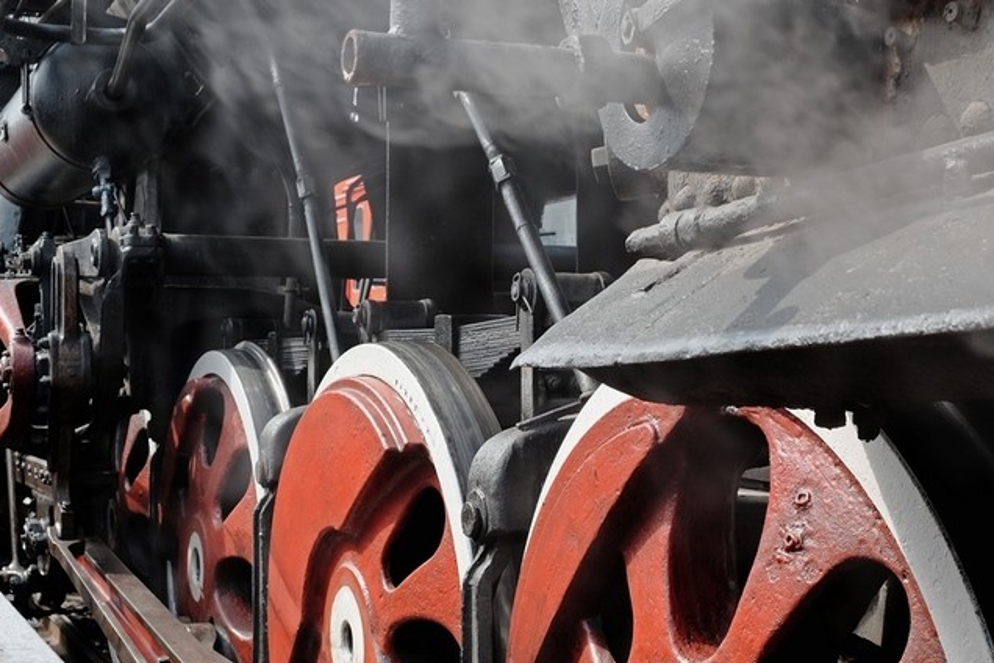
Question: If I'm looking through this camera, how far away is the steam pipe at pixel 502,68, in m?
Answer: Roughly 4.57 metres

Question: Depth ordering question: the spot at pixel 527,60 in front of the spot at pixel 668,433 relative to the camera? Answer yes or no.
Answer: Yes

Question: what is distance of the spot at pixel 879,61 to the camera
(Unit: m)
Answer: Roughly 4.52 metres

